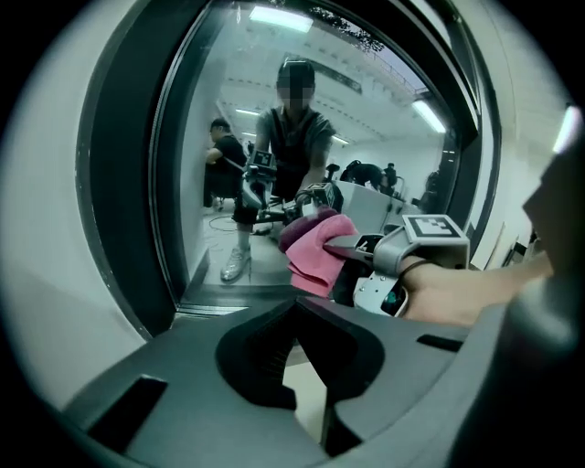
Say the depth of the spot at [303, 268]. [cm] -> 19.7 centimetres.
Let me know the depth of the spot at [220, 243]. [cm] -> 84.8 centimetres.
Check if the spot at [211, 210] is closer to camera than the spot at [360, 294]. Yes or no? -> No.
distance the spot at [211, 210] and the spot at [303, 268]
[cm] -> 145.6 centimetres.
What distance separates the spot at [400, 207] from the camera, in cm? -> 135.9 centimetres.
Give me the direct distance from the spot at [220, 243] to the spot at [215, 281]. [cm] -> 35.0 centimetres.
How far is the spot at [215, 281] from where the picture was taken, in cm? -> 55.9 centimetres.
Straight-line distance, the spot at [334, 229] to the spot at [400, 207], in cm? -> 166.0 centimetres.
